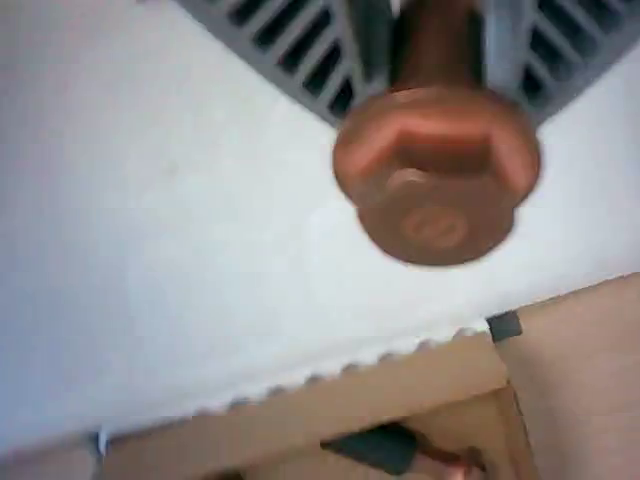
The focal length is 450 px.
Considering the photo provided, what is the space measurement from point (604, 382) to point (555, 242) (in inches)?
3.96

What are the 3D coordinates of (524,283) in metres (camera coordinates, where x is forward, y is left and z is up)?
(0.331, -0.156, -0.036)

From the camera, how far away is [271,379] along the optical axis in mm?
319

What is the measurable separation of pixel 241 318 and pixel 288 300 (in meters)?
0.037

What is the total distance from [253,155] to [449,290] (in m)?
0.183

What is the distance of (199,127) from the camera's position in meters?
0.372

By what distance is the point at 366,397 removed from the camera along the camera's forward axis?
30.4 cm

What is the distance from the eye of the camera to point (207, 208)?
13.95 inches

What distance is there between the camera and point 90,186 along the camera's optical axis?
1.188 feet

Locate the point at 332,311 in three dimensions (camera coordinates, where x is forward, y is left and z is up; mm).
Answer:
(331, -17, -56)

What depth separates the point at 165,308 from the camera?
0.335 metres

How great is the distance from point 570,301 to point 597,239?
0.054 meters

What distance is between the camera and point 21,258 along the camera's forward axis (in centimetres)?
34.8

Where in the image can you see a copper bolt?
[435,175]

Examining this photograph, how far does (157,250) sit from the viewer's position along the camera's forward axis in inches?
13.65
